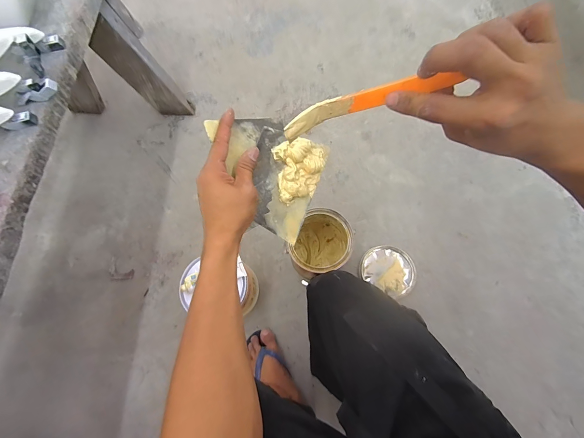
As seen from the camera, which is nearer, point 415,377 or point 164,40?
point 415,377

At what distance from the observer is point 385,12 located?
116.9 cm

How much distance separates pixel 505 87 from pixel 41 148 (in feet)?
2.312

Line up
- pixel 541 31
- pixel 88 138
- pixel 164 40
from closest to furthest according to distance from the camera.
pixel 541 31 < pixel 88 138 < pixel 164 40

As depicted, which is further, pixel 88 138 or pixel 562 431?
pixel 88 138

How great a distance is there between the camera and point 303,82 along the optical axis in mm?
1051

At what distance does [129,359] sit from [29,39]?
0.756m

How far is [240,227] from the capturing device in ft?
1.118

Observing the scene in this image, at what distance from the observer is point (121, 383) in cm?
78.1

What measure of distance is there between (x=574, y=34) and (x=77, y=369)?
199.6 cm

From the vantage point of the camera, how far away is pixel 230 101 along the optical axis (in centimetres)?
104.6

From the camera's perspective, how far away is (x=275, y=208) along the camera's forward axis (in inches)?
15.34

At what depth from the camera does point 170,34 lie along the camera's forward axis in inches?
45.20

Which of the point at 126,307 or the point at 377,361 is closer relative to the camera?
the point at 377,361

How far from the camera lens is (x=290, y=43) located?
1.123m

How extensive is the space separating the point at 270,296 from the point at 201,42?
1.019 m

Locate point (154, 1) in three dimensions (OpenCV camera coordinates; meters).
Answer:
(-0.604, -0.957, 1.282)

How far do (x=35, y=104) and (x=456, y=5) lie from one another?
1.466m

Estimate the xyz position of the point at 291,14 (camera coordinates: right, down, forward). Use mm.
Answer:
(-3, -818, 1166)

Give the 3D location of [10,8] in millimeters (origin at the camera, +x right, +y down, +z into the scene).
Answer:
(-565, -422, 586)

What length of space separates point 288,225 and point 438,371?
0.327 metres

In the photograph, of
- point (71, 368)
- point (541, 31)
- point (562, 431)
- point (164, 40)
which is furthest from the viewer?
point (164, 40)

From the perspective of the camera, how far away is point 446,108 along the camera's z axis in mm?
222
